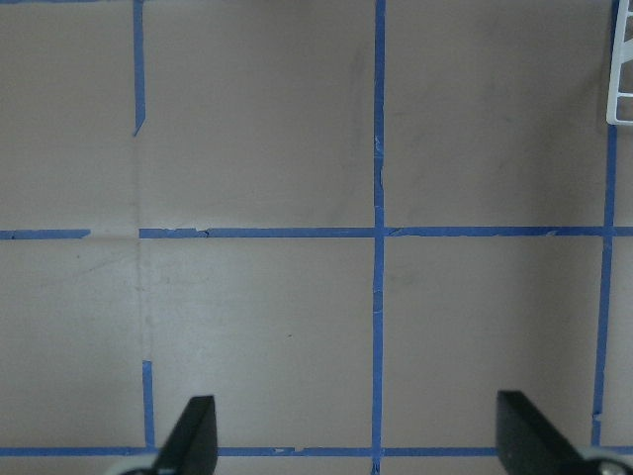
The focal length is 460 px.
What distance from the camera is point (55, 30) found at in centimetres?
46.2

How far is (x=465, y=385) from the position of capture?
49.1 cm

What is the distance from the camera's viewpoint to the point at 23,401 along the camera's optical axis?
0.496 metres

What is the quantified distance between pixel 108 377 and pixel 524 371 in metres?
0.445

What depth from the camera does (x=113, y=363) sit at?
492 mm

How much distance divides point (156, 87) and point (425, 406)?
0.435m

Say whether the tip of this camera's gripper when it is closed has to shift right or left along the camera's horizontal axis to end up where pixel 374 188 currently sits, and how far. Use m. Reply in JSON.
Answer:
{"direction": "right", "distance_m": 0.046}

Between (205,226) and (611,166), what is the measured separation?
1.387 ft

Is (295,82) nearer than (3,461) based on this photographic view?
Yes

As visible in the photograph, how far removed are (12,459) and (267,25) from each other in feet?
1.777

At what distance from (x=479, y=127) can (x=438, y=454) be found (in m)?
0.350

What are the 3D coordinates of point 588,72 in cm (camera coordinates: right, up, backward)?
(27.3, 16.6, -46.2)

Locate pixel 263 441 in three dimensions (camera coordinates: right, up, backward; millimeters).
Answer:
(-59, -221, -498)

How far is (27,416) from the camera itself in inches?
19.60

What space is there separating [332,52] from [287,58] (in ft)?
0.151

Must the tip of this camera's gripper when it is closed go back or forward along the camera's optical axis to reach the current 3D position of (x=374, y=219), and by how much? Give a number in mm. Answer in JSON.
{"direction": "forward", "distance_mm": 316}

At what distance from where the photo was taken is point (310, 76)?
46.5cm

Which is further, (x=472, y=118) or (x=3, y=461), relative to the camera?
(x=3, y=461)

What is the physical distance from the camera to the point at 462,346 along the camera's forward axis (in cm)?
48.7

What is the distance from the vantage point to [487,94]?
18.30 inches

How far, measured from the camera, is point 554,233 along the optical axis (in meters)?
0.476

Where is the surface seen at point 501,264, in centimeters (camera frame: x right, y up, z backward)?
(19.1, -2.8, -47.9)

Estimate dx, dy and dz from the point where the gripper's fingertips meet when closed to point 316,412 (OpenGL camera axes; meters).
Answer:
(-0.014, -0.130, -0.334)

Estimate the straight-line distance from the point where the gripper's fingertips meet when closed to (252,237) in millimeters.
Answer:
334

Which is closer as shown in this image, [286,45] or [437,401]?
[286,45]
